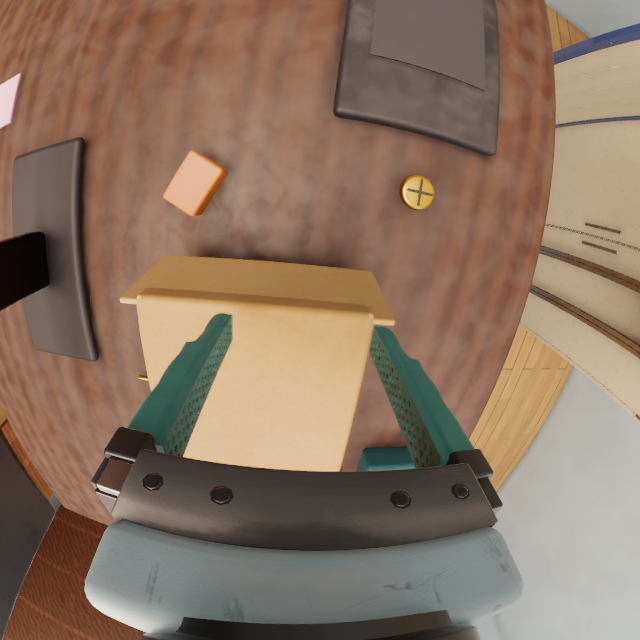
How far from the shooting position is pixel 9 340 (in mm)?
333

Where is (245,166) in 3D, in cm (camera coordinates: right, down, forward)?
(-8.1, -16.6, 28.1)

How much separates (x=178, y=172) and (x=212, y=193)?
1.75 inches

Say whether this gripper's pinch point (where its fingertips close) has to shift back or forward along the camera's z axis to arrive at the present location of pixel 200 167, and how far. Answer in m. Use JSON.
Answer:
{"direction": "forward", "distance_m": 0.083}

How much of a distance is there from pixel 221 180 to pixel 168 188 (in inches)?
2.27

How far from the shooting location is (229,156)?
0.275m

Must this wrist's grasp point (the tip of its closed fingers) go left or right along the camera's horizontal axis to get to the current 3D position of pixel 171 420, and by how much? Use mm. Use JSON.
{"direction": "left", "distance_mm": 36}

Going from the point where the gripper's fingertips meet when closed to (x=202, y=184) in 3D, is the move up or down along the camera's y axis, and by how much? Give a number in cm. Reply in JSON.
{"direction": "up", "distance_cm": 14.5}

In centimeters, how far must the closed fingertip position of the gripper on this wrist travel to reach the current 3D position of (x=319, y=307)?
4.1

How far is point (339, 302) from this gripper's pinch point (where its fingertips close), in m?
0.060

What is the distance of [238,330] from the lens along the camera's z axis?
20.1cm

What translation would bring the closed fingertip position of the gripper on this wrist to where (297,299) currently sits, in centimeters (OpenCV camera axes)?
(-0.6, -2.3, 4.6)

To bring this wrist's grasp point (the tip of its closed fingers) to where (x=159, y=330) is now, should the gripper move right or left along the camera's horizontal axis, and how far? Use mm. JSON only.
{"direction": "left", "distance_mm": 110}

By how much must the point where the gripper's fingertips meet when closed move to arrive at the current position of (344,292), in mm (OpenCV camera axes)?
(30, -30, 66)

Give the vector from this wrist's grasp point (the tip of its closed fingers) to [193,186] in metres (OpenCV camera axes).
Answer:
(-0.119, -0.144, 0.090)

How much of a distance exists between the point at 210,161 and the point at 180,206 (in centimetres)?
5.6

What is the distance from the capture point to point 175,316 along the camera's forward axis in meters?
0.194

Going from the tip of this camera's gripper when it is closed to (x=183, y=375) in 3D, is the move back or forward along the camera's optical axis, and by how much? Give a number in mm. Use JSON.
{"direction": "back", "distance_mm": 68}

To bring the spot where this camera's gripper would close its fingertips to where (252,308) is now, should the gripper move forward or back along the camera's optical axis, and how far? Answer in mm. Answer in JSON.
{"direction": "forward", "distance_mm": 28}

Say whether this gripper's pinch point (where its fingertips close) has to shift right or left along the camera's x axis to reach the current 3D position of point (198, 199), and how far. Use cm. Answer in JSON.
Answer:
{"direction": "left", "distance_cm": 11.4}
